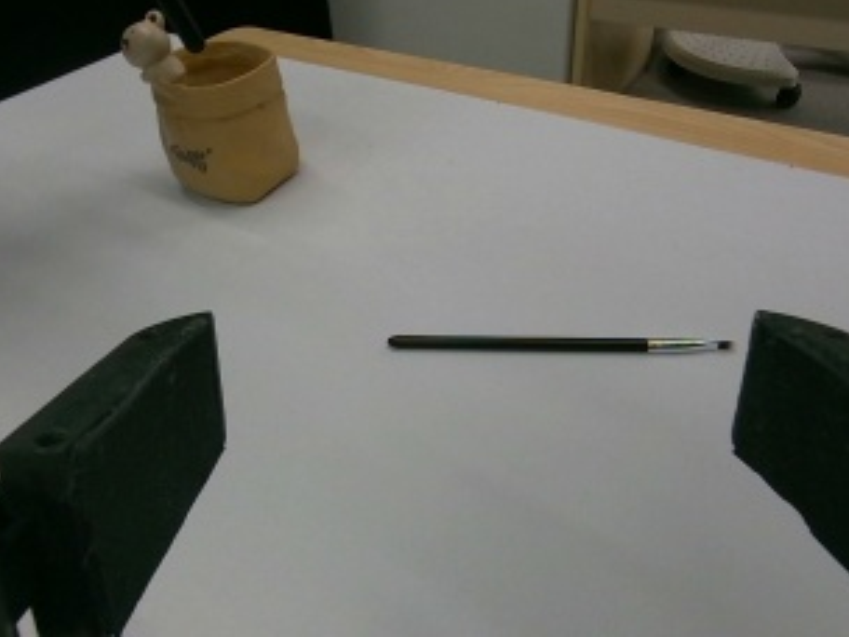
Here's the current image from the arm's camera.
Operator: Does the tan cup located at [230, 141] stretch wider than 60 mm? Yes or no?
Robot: Yes.
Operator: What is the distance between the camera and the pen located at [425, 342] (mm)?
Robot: 276 mm.
